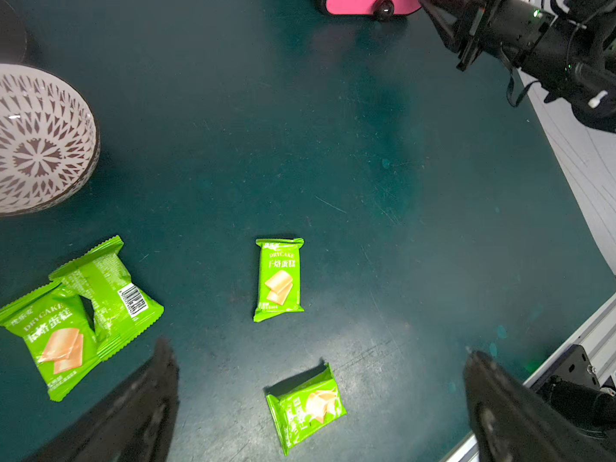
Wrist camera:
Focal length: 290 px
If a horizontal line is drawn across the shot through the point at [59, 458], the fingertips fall above it.
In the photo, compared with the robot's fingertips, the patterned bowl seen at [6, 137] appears higher.
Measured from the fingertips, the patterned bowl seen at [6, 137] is 32.7 cm away.
